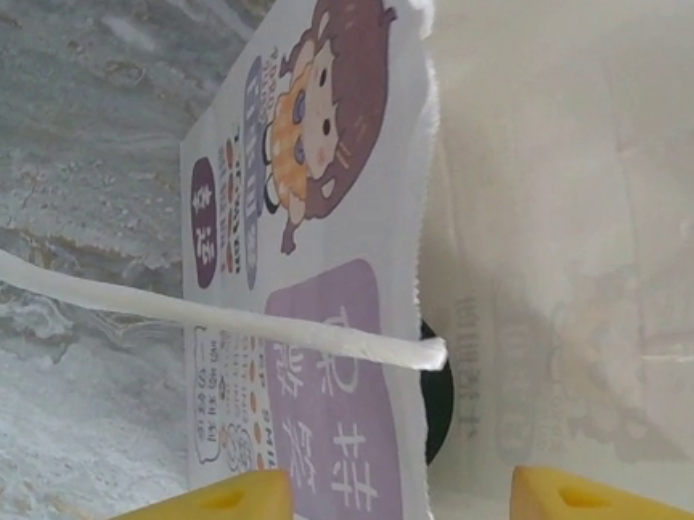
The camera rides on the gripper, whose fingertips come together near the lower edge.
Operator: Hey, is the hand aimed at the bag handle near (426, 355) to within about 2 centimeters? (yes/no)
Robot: yes
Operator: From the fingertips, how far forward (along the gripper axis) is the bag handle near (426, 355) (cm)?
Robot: 3.1 centimeters
